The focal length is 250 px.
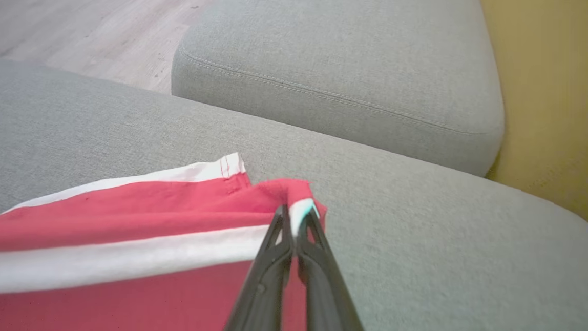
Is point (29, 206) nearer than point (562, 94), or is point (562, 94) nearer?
point (29, 206)

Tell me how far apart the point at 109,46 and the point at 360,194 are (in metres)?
1.145

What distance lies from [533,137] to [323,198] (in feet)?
1.162

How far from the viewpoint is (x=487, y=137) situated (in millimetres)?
388

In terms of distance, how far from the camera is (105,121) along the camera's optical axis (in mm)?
262

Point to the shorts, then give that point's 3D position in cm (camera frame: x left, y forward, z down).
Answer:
(117, 314), at (11.6, 15.3, 9.8)

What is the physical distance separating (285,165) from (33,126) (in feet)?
0.848

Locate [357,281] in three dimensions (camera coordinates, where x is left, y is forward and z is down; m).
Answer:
(-0.049, 0.188, 0.090)

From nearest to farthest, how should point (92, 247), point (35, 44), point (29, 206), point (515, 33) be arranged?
point (92, 247) → point (29, 206) → point (515, 33) → point (35, 44)

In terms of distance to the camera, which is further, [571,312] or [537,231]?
[537,231]

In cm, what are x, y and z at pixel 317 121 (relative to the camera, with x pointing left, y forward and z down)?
(-3.6, 40.0, -6.7)

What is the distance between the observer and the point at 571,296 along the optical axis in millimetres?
203

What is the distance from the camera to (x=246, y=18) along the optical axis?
43.8cm

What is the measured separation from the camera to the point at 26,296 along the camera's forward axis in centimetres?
15.3

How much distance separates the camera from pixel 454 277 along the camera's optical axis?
199mm

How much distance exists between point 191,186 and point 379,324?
0.598ft

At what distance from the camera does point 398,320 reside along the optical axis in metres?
0.174

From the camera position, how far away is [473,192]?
0.865 ft
